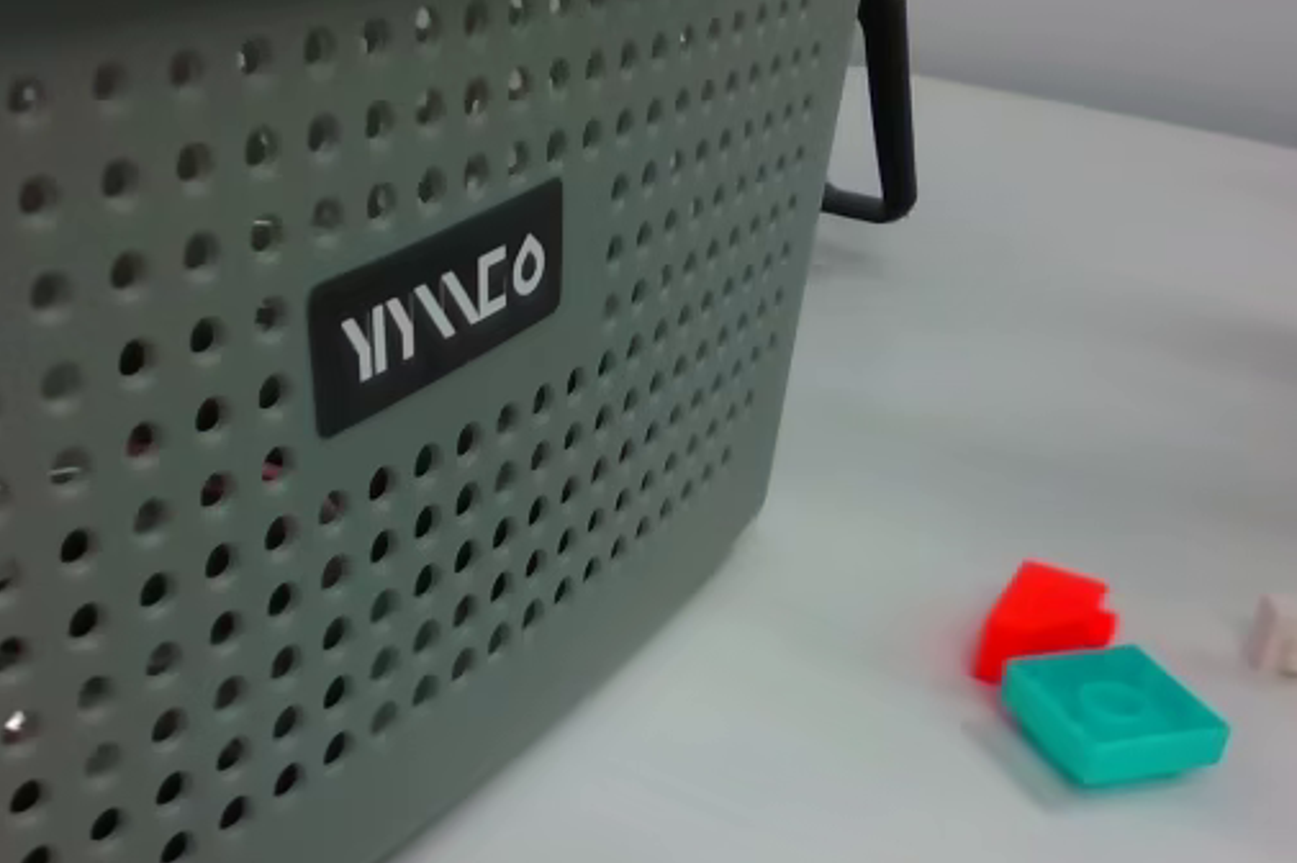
- Set the gripper width for the teal block at (1108, 717): how wide is it? A rough figure will do. Spell it out.
- Four centimetres.
- Let me check the distance from the red block at (1049, 610) to the teal block at (1108, 717). A rough figure will do. Spell it out.
- Four centimetres.
